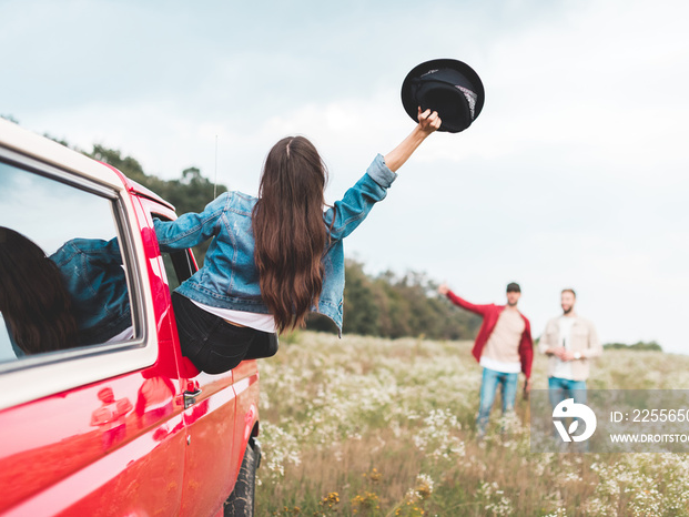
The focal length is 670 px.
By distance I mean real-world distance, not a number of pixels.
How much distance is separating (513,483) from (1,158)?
5.74m

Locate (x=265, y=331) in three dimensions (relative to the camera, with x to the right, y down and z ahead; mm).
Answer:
(-350, 323, 2986)

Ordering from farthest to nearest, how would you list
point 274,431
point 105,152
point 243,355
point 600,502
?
point 105,152 → point 274,431 → point 600,502 → point 243,355

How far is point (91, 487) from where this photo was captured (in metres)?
1.70

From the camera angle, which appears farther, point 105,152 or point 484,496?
point 105,152

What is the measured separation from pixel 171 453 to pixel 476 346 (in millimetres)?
7590

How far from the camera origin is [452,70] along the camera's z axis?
293 cm

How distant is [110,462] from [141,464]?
0.68ft

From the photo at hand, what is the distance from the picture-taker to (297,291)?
2710mm

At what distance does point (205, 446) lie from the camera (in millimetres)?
2847

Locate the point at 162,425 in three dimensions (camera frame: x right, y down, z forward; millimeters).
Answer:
(-614, 563, 2272)

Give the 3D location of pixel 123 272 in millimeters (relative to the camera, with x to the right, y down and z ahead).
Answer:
(-828, 52, 2529)

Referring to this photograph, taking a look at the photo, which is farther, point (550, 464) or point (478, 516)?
point (550, 464)

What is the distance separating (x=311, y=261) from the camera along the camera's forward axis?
2.77 m

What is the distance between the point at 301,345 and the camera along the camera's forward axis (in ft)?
62.2

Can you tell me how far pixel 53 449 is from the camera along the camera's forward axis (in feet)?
5.07

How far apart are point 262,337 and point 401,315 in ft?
229

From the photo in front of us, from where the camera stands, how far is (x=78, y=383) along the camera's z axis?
1.71 meters

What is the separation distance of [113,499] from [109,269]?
0.96 meters

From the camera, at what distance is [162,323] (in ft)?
8.21

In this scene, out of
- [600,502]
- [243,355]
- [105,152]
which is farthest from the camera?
[105,152]

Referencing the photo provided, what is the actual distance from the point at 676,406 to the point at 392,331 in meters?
59.6

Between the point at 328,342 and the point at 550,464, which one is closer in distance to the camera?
the point at 550,464
